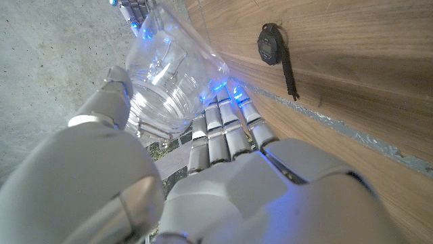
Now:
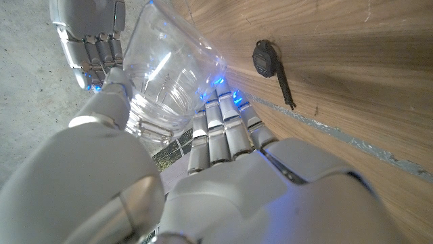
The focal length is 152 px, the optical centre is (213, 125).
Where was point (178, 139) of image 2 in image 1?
hidden
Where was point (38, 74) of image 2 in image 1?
[39, 49]
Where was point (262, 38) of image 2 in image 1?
[268, 22]
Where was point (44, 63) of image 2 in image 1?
[46, 38]
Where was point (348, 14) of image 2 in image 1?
out of view
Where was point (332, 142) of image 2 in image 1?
[334, 137]
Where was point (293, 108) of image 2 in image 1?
[295, 99]
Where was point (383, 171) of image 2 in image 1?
[386, 168]
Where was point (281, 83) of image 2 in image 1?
[285, 72]
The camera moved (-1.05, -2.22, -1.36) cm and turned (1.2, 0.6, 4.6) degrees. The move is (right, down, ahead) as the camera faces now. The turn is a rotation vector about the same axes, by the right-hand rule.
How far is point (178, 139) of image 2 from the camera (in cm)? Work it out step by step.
In image 1: hidden, so can't triangulate
Depth ≈ 102.1 cm
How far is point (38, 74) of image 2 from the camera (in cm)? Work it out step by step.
In image 1: (39, 49)
Lens distortion: small, but non-square pixels can throw off triangulation
Depth ≈ 67.3 cm
